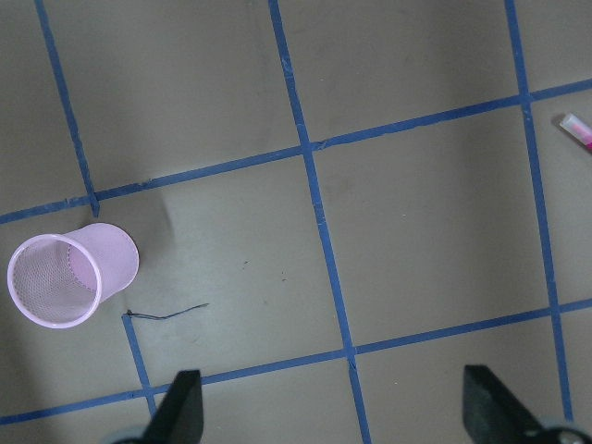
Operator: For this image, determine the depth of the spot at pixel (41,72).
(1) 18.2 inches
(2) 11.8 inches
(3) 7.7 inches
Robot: 1
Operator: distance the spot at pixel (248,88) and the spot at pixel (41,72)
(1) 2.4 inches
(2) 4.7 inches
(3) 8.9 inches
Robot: 3
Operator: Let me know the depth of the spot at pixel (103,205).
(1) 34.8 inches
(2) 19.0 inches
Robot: 2
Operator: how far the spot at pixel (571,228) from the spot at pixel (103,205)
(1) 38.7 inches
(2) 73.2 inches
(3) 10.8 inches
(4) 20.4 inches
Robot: 4
